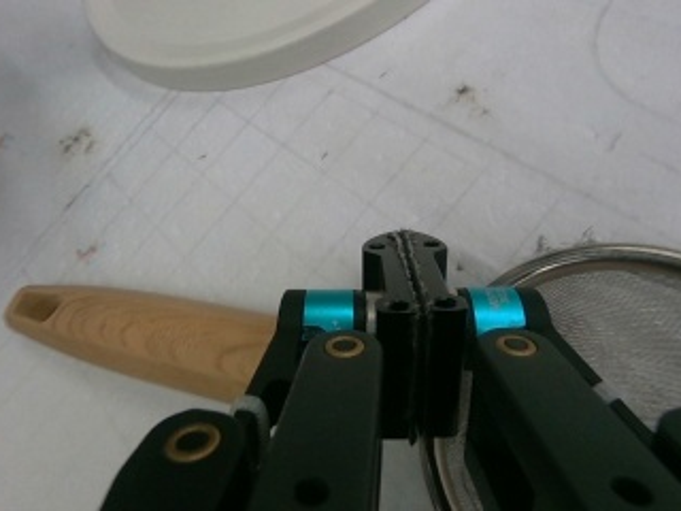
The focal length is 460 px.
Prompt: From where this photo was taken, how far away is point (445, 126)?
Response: about 12.8 centimetres

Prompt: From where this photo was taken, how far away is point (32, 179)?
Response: about 19.6 centimetres

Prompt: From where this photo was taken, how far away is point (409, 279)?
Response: about 8.4 centimetres

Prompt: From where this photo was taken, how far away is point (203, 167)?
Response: about 15.9 centimetres

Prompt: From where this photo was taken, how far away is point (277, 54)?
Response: about 15.2 centimetres

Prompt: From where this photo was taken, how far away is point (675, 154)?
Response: about 10.2 centimetres

